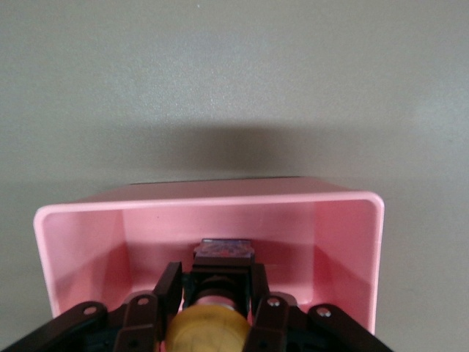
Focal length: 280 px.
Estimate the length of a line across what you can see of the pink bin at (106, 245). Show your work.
Actual size ≈ 14.7 cm
Opposite edges: (36, 240), (379, 256)
Size in the image = √((379 − 36)² + (256 − 240)²) = 343 px
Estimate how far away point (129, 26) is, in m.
0.17
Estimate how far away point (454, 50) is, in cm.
17.6
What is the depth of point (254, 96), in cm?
17.6
